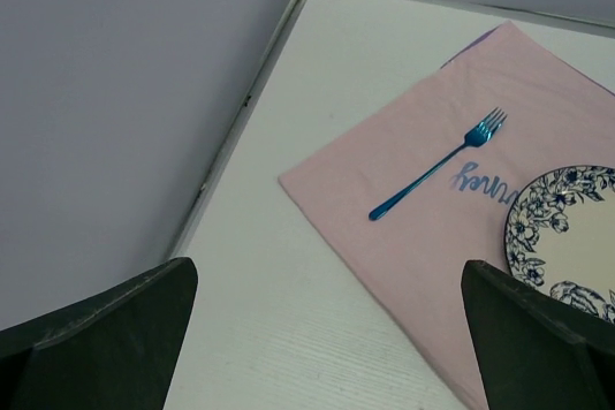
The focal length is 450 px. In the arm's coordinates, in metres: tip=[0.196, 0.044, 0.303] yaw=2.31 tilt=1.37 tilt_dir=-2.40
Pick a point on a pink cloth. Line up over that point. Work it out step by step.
Pink cloth: at (408, 256)
Spot straight below the gripper: (342, 385)
Error right in the image ≈ 0.068 m
Error up in the image ≈ 0.128 m
Image right, in the arm's axes = (cos(yaw), sin(yaw)) = (cos(2.31), sin(2.31)) = (-0.674, 0.739)
Image up, in the arm's axes = (-sin(yaw), cos(yaw)) = (-0.739, -0.674)
Move = error right · image right + error up · image up = 0.068 · (-0.674, 0.739) + 0.128 · (-0.739, -0.674) = (-0.140, -0.036) m
Target = tip + move = (0.196, 0.044) + (-0.140, -0.036) = (0.056, 0.008) m
Distance to move = √((-0.140)² + (-0.036)²) = 0.145 m
Lined up before moving (within 0.02 m)? 0.145 ≥ 0.02, so no
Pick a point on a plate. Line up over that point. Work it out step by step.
Plate: at (601, 241)
Spot straight below the gripper: (342, 385)
Error right in the image ≈ 0.275 m
Error up in the image ≈ 0.143 m
Image right, in the arm's axes = (cos(yaw), sin(yaw)) = (cos(2.31), sin(2.31)) = (-0.674, 0.739)
Image up, in the arm's axes = (-sin(yaw), cos(yaw)) = (-0.739, -0.674)
Move = error right · image right + error up · image up = 0.275 · (-0.674, 0.739) + 0.143 · (-0.739, -0.674) = (-0.291, 0.107) m
Target = tip + move = (0.196, 0.044) + (-0.291, 0.107) = (-0.095, 0.151) m
Distance to move = √((-0.291)² + 0.107²) = 0.310 m
Lined up before moving (within 0.02 m)? 0.310 ≥ 0.02, so no
